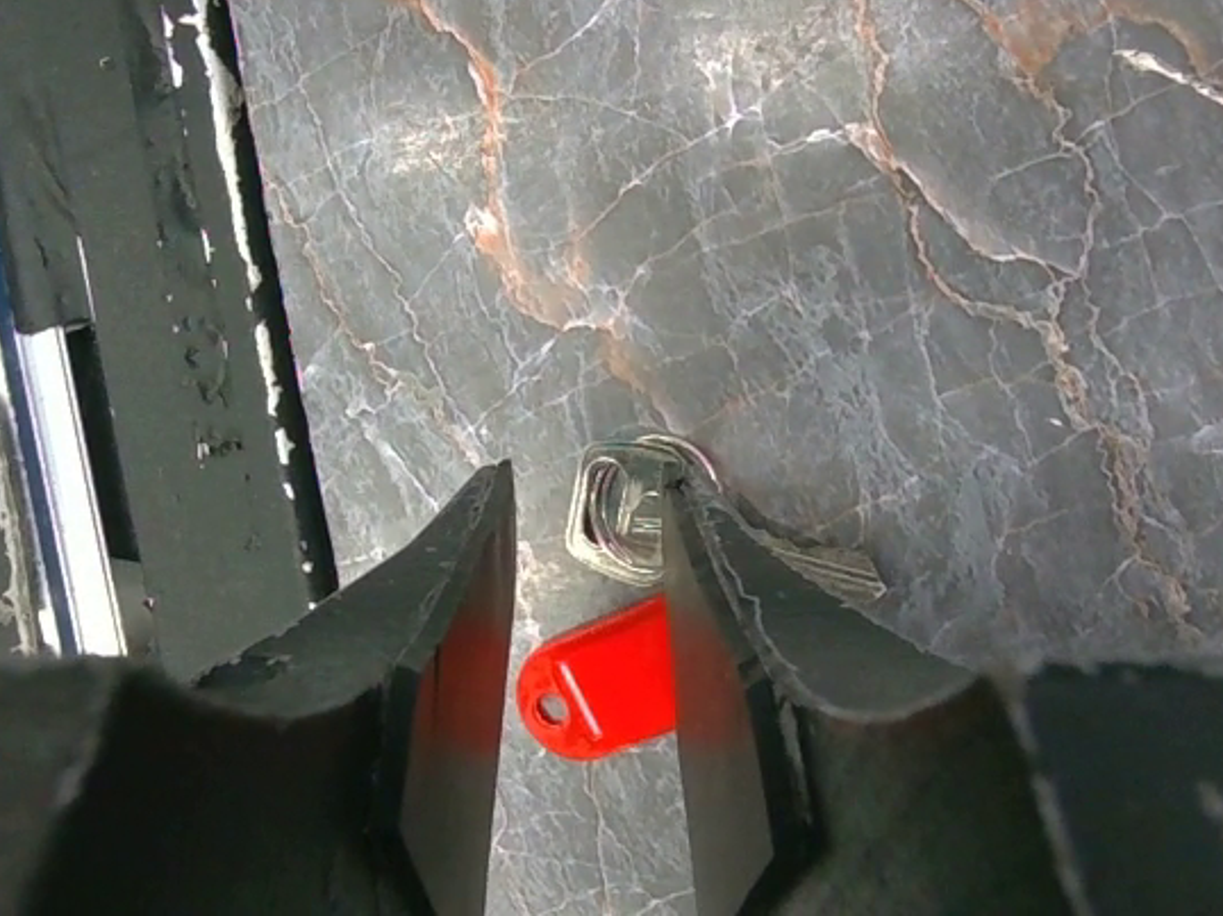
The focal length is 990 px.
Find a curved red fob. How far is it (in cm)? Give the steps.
Pixel: (592, 683)
Edges: (581, 628), (623, 746)
Size in the image = sqrt((623 - 581)^2 + (746 - 628)^2) = 125 px
Physical size ≈ 2.1 cm
Depth = focal length * physical size / size in the image = 990 * 2.1 / 125 = 16.6 cm
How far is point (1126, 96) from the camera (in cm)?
14.4
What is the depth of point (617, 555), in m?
0.17
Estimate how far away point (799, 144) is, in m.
0.16
